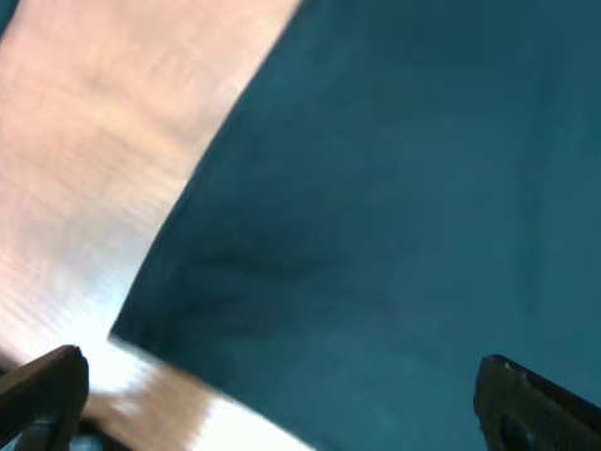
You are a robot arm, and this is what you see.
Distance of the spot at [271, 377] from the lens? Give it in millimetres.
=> Approximately 294mm.
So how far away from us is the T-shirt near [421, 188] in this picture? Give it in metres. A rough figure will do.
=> It's about 0.28m away.
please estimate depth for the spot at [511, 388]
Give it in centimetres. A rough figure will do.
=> Its depth is about 8cm.
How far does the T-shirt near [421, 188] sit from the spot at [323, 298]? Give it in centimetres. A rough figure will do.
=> I get 10cm.
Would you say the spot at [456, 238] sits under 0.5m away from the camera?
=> Yes
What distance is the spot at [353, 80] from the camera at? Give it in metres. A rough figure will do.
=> The camera is 0.27m from the spot at [353, 80].
